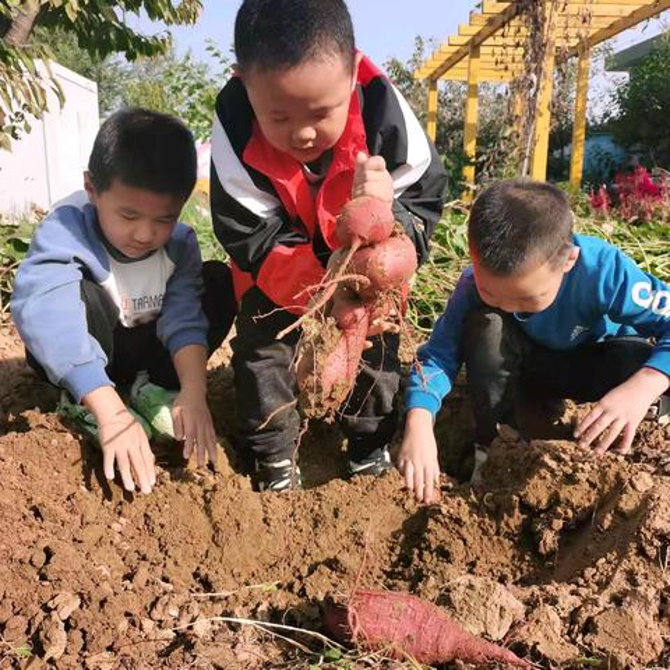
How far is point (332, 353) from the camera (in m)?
1.84
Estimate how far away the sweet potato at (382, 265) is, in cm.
180.4
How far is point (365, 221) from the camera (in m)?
1.74
